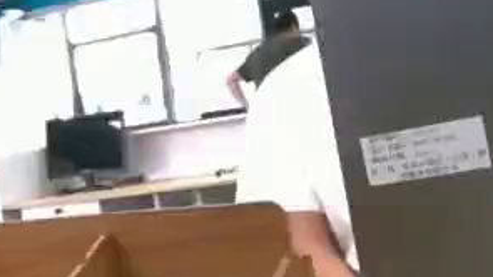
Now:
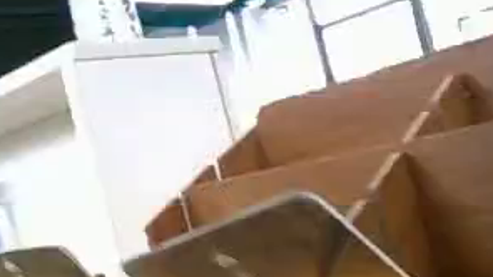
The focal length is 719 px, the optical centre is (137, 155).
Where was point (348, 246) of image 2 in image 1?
out of view
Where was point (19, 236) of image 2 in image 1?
out of view
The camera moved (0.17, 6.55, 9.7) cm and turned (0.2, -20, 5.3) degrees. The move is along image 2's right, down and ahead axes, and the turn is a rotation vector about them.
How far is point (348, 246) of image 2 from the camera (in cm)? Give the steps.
Same point in image 1: out of view, so can't triangulate
Depth ~ 9.9 cm
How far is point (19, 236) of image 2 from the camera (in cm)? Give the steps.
Same point in image 1: out of view, so can't triangulate
Depth ~ 93.1 cm
